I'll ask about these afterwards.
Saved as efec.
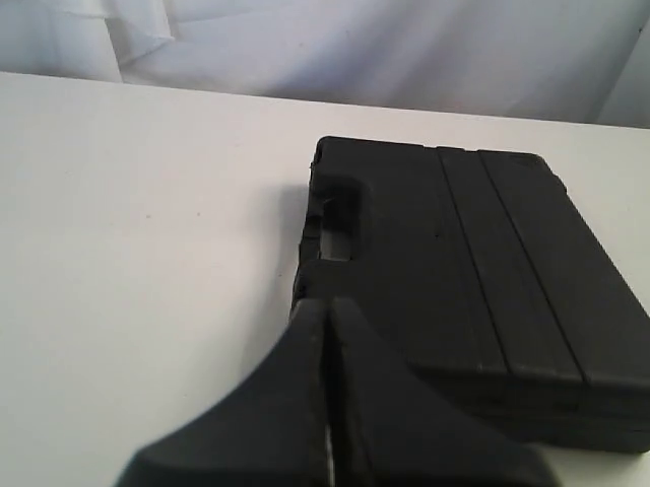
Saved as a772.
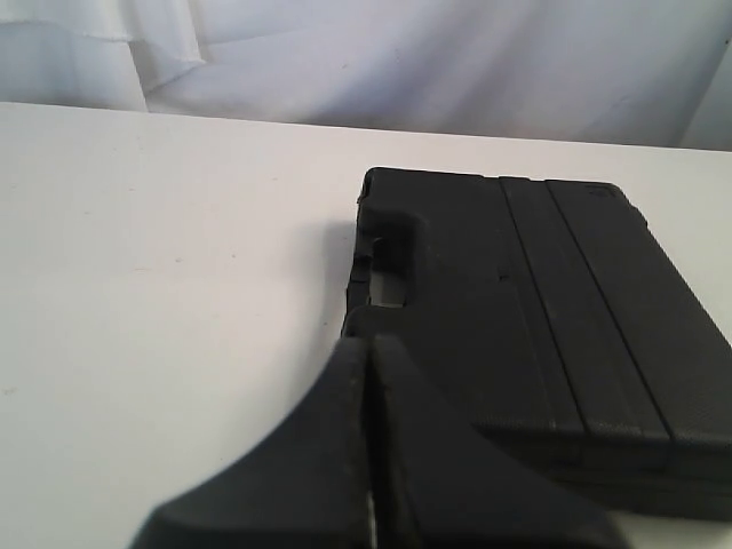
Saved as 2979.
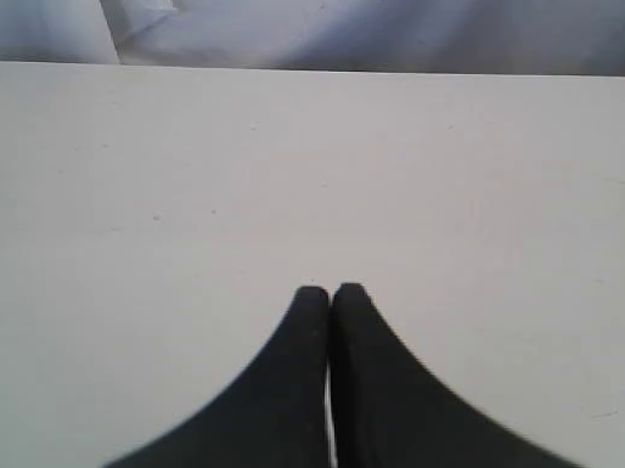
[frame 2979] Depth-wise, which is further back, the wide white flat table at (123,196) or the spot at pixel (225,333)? wide white flat table at (123,196)
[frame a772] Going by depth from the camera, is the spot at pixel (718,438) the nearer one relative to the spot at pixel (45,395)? Yes
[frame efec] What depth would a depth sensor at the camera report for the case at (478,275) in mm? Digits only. 316
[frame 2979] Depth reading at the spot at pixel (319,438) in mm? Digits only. 66
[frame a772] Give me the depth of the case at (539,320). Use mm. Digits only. 314
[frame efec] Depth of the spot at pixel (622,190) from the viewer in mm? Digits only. 536
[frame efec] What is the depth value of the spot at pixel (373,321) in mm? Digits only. 273
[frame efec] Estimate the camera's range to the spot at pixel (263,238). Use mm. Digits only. 427
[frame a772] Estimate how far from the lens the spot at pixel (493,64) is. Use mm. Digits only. 795
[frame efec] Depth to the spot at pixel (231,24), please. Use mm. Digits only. 774
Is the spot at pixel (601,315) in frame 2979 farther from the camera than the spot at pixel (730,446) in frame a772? Yes
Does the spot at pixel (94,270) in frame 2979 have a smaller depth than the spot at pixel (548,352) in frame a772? No
